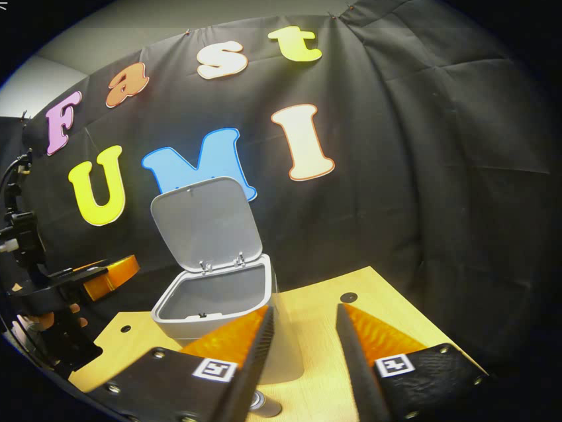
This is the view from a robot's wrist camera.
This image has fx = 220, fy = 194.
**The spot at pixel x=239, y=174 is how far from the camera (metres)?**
0.672 metres.

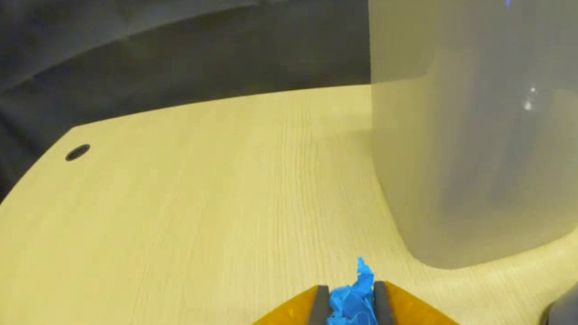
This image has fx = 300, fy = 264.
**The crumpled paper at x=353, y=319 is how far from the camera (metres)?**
0.103 metres.

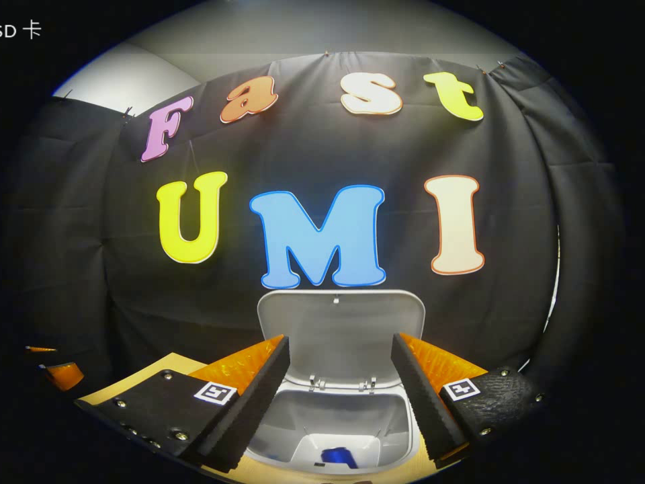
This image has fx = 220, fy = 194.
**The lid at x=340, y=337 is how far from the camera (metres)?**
0.227 metres.

